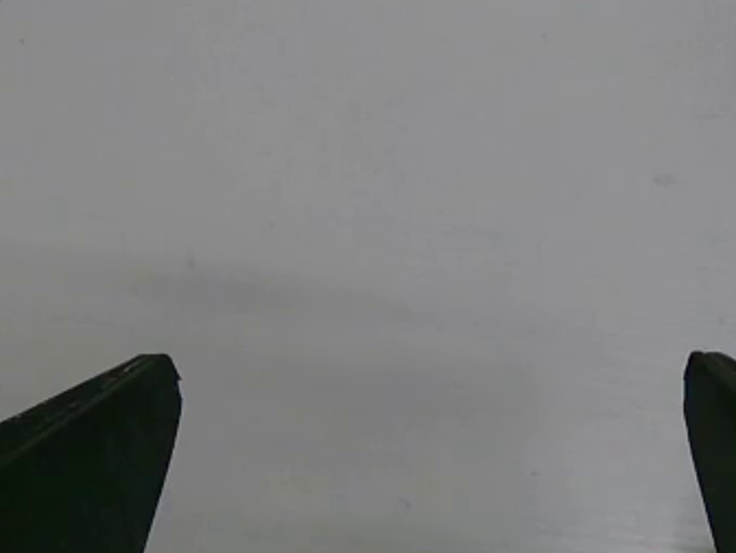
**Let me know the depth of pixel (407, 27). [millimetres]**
The distance between the lens and pixel (407, 27) is 321mm.

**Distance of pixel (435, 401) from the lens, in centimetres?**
Pixel (435, 401) sits 23.8cm from the camera.

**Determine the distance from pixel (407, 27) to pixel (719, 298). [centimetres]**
The 3D distance between pixel (407, 27) and pixel (719, 298) comes to 15.3cm.

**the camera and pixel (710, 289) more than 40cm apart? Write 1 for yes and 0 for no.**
0

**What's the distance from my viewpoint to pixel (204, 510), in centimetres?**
In camera coordinates, pixel (204, 510) has a depth of 22.4cm.

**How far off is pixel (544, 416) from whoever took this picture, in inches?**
In camera coordinates, pixel (544, 416) has a depth of 9.2in.

